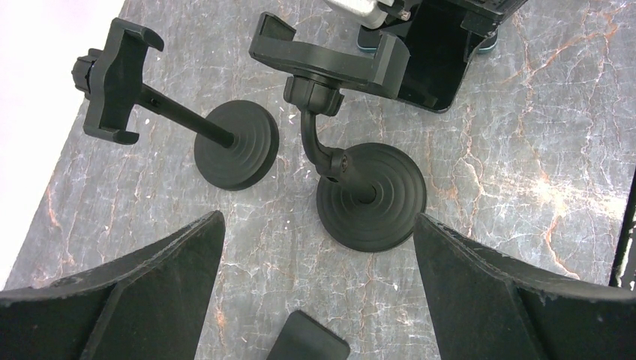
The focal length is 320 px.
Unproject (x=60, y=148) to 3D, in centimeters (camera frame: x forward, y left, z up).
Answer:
(50.6, 41.4, 5.2)

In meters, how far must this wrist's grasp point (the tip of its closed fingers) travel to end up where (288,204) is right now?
0.220

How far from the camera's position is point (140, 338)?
0.081 metres

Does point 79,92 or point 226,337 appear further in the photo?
point 79,92

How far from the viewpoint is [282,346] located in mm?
331

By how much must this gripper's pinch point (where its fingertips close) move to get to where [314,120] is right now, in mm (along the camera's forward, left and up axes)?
(11, 2, 48)

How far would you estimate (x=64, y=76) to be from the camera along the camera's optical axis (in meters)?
0.505

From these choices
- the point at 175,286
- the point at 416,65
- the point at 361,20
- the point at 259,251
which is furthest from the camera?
the point at 259,251

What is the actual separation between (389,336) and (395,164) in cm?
16.5

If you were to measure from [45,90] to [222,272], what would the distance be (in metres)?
0.406

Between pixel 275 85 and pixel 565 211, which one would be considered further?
pixel 275 85

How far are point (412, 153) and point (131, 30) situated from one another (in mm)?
259

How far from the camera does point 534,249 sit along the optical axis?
0.284 metres

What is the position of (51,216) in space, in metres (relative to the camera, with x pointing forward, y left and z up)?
(0.483, 0.409, -0.053)

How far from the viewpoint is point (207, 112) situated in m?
0.429

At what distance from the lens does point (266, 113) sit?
38.8 centimetres

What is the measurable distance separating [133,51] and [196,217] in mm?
232

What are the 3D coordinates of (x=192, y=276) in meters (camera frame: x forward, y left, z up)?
(0.113, 0.046, -0.033)

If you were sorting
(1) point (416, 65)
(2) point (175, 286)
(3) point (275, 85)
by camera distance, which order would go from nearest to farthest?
1. (2) point (175, 286)
2. (1) point (416, 65)
3. (3) point (275, 85)

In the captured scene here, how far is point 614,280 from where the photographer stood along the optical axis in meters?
0.263

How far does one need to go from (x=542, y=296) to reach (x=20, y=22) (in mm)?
645

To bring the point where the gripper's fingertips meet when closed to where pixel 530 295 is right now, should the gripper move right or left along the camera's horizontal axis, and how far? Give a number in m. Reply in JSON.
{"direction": "right", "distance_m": 0.045}

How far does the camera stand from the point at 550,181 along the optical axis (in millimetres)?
291

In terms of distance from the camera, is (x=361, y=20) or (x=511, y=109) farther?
(x=511, y=109)

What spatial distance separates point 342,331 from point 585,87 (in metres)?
0.326

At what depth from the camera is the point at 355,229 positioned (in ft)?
1.064

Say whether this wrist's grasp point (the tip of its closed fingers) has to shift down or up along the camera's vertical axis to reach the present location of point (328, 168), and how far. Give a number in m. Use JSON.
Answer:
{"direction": "up", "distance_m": 0.026}
